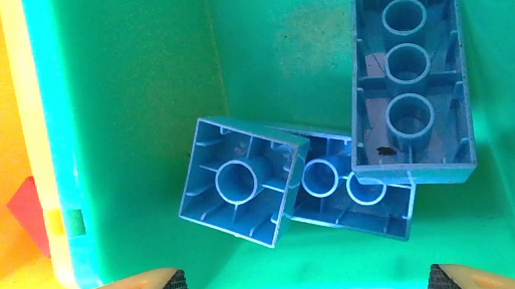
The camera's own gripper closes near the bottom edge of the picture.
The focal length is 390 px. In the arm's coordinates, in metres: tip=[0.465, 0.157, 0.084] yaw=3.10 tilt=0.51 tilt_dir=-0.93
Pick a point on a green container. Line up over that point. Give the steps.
Green container: at (110, 45)
Where the gripper would land: (344, 239)
Offset right in the picture ~ -0.064 m
Offset up in the picture ~ 0.061 m
Picture right, in the arm's axes = (cos(yaw), sin(yaw)) = (cos(3.10), sin(3.10)) = (-0.999, 0.042)
Picture up, in the arm's axes = (-sin(yaw), cos(yaw)) = (-0.042, -0.999)
Move = offset right * picture right + offset up * picture up = -0.064 * (-0.999, 0.042) + 0.061 * (-0.042, -0.999) = (0.061, -0.064) m
Target = tip + move = (0.465, 0.157) + (0.061, -0.064) = (0.526, 0.093) m
Distance to move = sqrt(0.061**2 + (-0.064)**2) = 0.088 m
Already lined up (within 0.02 m)? 0.088 >= 0.02, so no
